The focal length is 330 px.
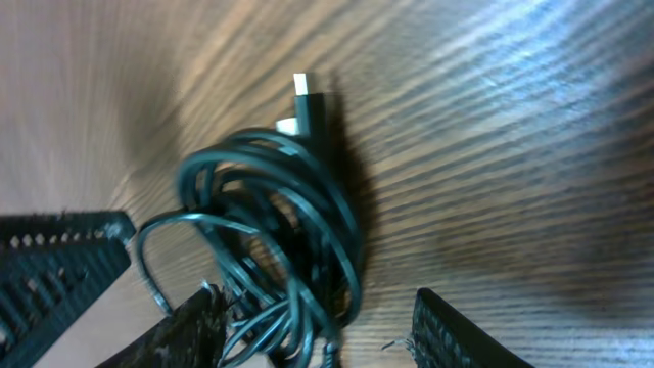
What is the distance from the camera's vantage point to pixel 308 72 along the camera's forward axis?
120 millimetres

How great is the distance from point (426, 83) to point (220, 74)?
0.099 meters

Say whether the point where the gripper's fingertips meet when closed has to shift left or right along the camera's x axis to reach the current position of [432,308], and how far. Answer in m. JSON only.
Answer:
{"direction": "right", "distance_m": 0.027}

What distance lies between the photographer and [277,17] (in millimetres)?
121

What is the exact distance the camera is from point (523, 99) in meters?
0.080

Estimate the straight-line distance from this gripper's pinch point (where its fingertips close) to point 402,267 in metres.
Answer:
0.038

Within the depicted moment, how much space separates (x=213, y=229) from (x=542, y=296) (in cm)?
12.4

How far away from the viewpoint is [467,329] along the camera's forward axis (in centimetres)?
6.9

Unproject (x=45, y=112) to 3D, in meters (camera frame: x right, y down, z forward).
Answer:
(-0.329, -0.082, 0.387)

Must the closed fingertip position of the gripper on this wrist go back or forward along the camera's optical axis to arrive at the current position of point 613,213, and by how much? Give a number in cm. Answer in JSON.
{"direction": "back", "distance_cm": 1.9}

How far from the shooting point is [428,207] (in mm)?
105

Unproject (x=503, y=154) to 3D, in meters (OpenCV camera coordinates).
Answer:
(0.047, -0.007, 0.087)

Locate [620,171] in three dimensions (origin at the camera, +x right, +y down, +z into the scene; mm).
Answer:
(66, -2, 73)

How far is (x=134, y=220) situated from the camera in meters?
0.292

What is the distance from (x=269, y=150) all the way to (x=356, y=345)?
9.7cm

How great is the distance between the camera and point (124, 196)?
0.291m

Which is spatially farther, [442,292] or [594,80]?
[442,292]

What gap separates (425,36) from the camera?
0.090m

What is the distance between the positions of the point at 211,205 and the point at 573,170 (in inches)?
4.83

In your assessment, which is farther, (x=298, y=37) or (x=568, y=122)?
(x=298, y=37)

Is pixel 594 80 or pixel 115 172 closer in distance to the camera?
pixel 594 80

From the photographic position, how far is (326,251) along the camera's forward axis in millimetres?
119

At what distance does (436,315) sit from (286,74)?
0.096 m

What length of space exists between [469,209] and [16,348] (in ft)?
0.533

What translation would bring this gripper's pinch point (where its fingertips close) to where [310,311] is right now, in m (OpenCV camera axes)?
(-0.005, 0.012, 0.026)

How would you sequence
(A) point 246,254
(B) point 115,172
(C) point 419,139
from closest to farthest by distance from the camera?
(C) point 419,139 → (A) point 246,254 → (B) point 115,172

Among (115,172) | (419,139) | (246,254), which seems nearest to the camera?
(419,139)
